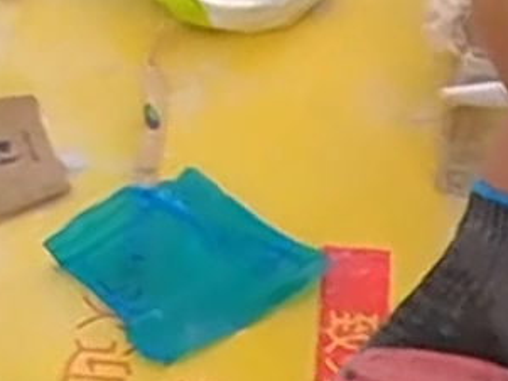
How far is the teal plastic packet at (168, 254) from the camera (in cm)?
78.6
